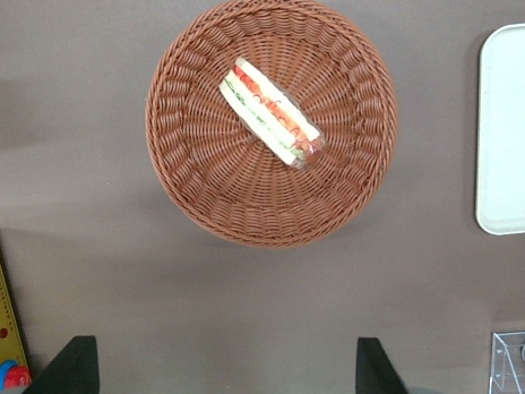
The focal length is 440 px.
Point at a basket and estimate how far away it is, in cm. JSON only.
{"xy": [216, 169], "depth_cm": 57.2}
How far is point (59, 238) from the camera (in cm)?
61.6
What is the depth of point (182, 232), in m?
0.61
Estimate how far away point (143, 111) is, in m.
0.56
